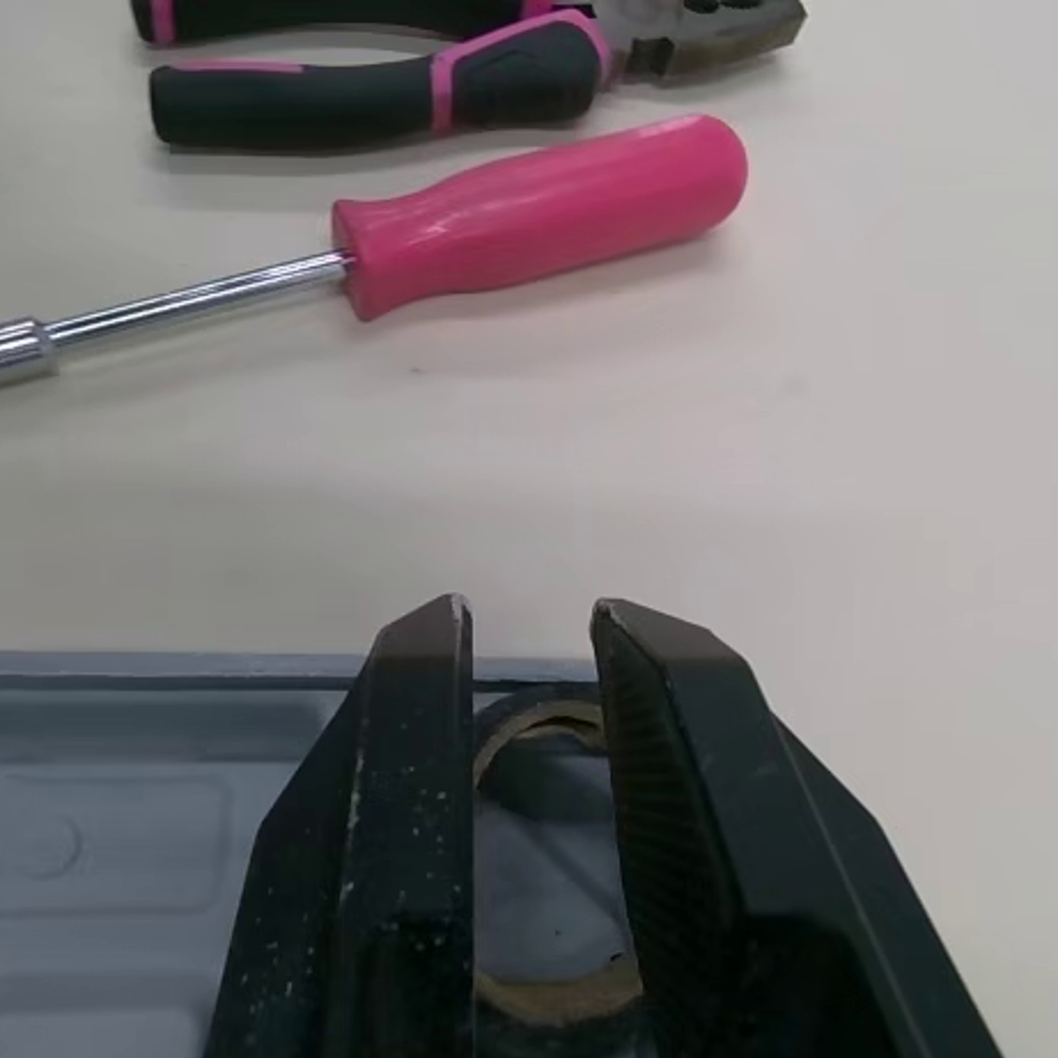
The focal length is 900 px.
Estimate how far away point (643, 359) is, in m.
0.178
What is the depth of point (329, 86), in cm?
17.8
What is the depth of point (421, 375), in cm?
17.0
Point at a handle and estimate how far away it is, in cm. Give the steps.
Location: (517, 219)
Edges: (529, 155), (558, 268)
Apparent span = √((558 − 529)² + (268 − 155)²) = 117 px
Real span ≈ 2.2 cm
Depth = focal length × real span / apparent span = 900 × 2.2 / 117 = 16.9 cm
